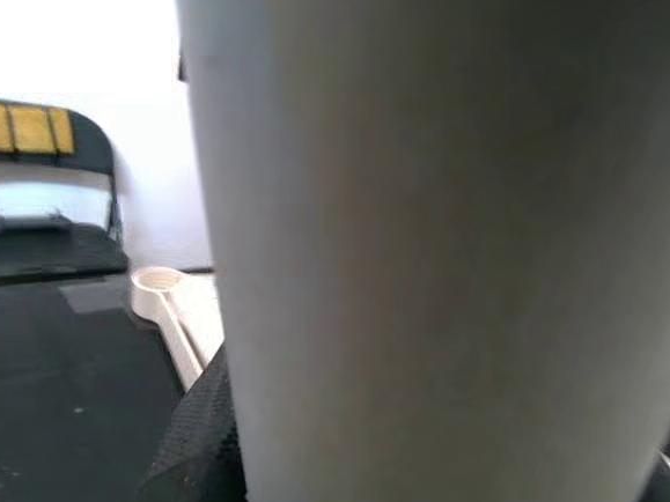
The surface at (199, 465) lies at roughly 2.5 in from the camera.
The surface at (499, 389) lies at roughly 1.9 in from the camera.
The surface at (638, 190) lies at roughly 1.6 in from the camera.
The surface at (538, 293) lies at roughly 1.7 in from the camera.
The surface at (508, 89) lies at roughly 1.5 in from the camera.
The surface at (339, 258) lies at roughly 1.8 in from the camera.
